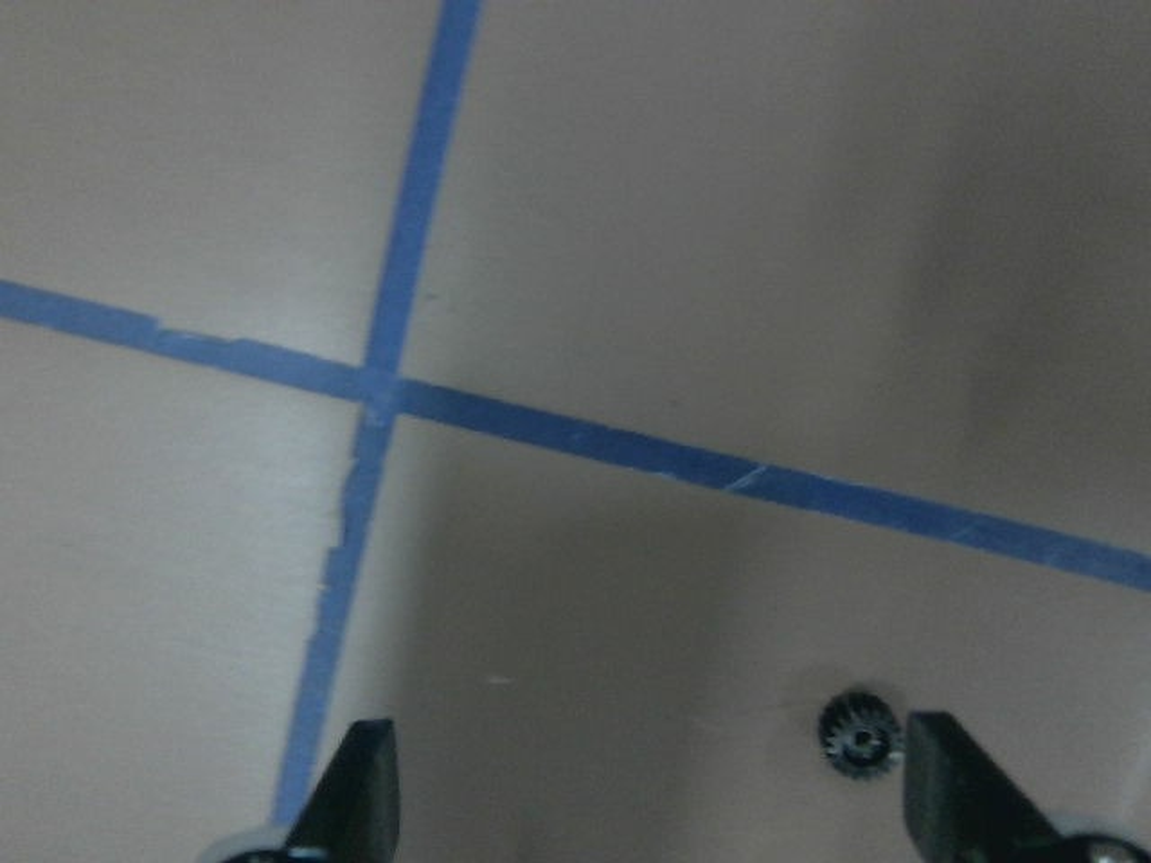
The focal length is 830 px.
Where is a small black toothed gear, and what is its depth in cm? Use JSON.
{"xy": [860, 736], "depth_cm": 23.8}
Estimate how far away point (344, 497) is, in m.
0.233
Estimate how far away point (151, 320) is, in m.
0.226
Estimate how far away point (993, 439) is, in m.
0.224
